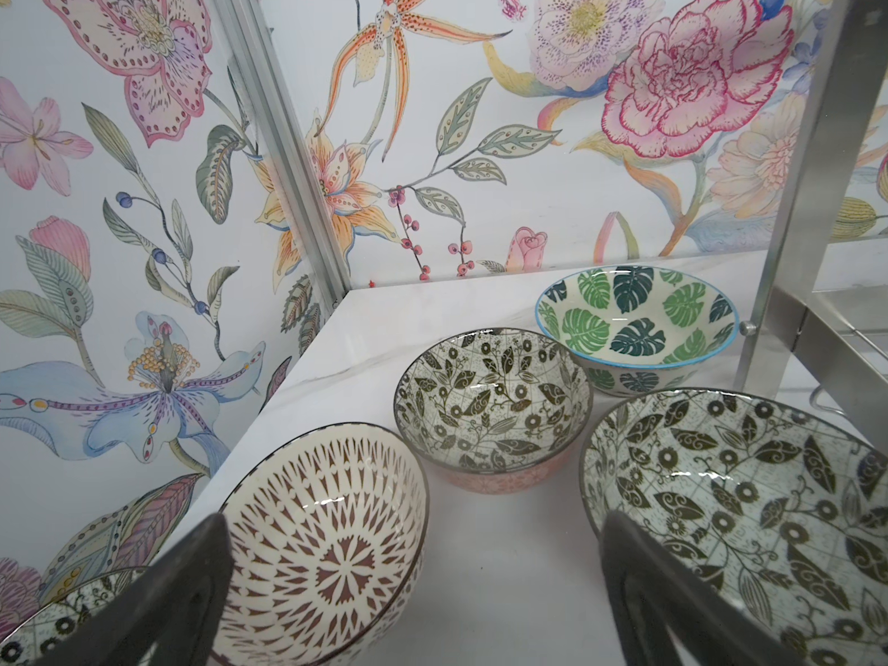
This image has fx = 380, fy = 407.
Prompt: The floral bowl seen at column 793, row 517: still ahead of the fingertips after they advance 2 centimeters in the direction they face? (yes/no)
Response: Yes.

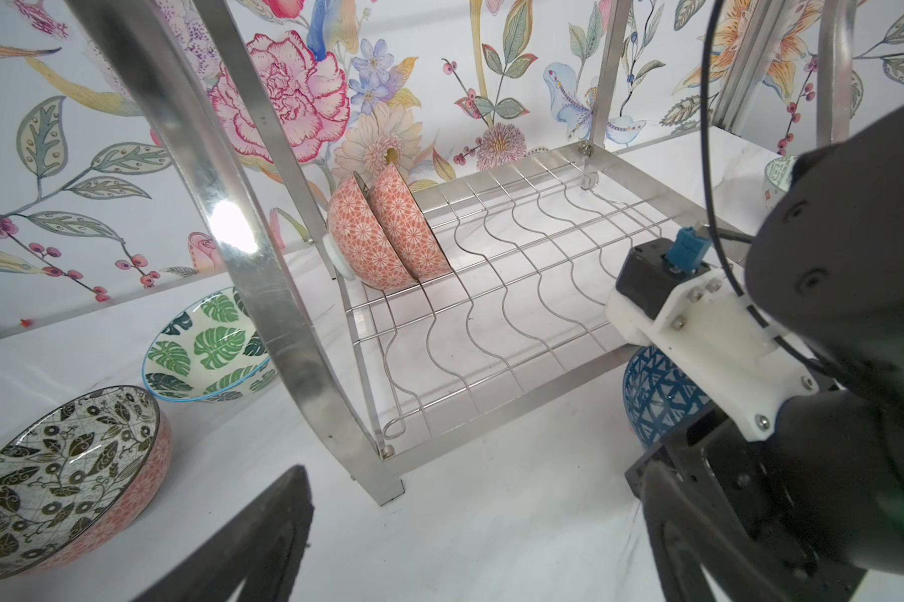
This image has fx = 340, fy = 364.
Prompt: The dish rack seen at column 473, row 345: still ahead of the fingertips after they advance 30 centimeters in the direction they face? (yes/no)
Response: No.

